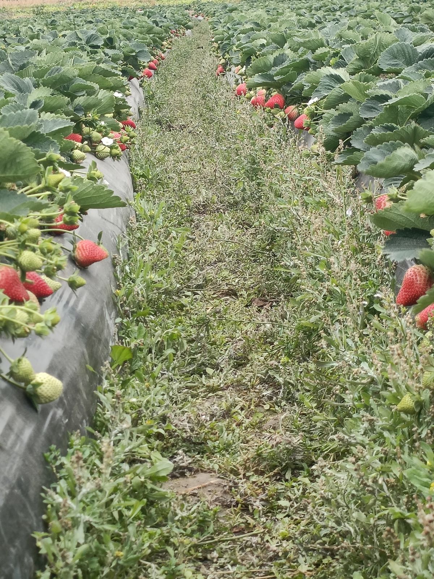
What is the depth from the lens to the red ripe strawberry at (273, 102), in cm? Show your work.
Edge pixels: (264, 104), (285, 104)
Actual size parallel to the image plane ≈ 20.2 cm
Size in the image = 285 - 264 = 21 px
Focal length ≈ 580 px
Depth = focal length × actual size / size in the image = 580 × 20.2 / 21 = 557.9 cm
